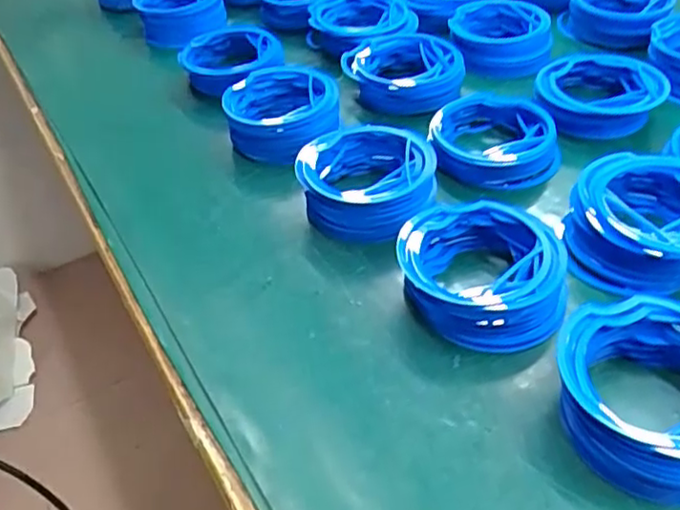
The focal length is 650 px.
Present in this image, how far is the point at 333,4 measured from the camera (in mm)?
687

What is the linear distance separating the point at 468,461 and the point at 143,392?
1470mm

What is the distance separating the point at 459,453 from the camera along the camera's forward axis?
0.343m

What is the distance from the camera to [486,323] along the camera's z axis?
1.276 ft

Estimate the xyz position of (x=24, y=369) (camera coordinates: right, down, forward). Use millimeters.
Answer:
(-649, 235, 1334)

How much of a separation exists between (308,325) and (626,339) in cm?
18.8

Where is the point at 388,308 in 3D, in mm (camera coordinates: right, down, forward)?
(31, 35, 423)

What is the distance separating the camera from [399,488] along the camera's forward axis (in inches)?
12.95

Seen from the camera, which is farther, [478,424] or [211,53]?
[211,53]

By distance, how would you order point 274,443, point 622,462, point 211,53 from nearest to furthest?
1. point 622,462
2. point 274,443
3. point 211,53

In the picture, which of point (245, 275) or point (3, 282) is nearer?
point (245, 275)

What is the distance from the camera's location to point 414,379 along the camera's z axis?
381 millimetres

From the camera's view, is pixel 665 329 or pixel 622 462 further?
pixel 665 329

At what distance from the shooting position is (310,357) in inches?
15.56

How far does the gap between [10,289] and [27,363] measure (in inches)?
7.94

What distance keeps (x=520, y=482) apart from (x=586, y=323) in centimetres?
9.6

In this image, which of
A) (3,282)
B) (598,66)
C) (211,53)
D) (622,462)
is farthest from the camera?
(3,282)

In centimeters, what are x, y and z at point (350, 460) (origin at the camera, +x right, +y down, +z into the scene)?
(0.5, 10.9, 34.3)

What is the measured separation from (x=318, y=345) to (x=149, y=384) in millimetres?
1380

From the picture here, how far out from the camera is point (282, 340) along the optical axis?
406 millimetres

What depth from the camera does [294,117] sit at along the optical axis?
1.764 feet

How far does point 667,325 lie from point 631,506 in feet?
0.344

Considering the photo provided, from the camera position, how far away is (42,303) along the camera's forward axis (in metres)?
1.651
